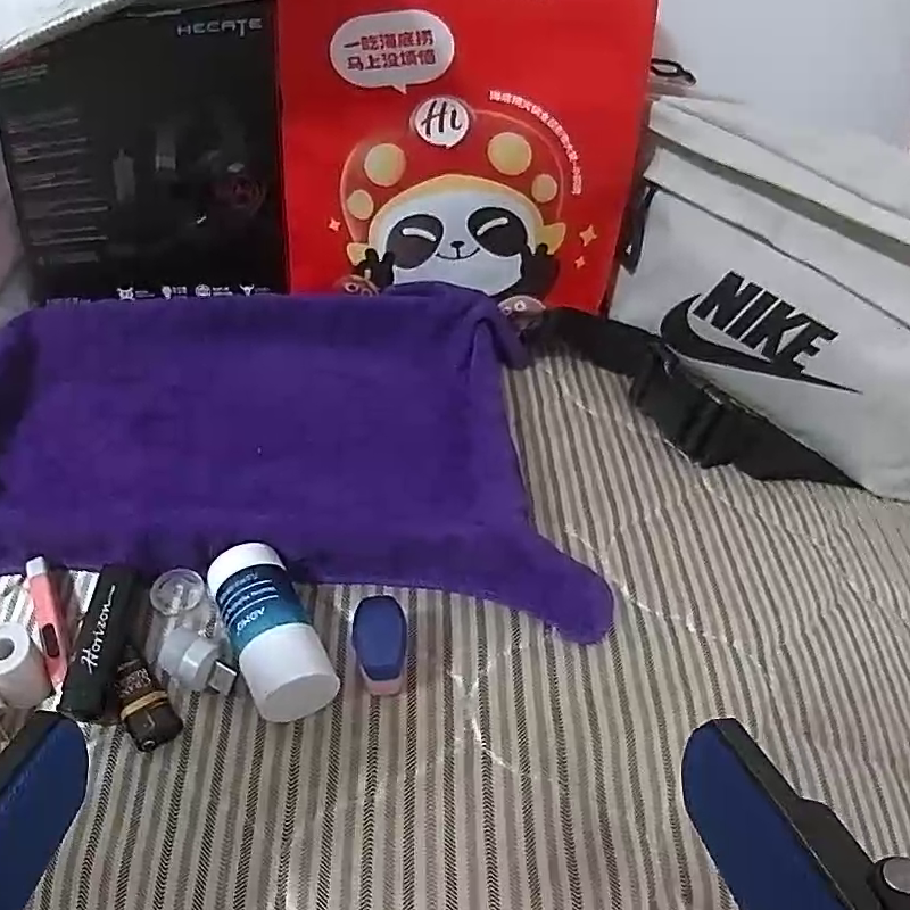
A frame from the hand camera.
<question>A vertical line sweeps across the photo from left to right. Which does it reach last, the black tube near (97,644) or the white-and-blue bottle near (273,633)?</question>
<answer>The white-and-blue bottle.</answer>
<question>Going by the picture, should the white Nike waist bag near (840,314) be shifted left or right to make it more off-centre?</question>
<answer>Right.</answer>
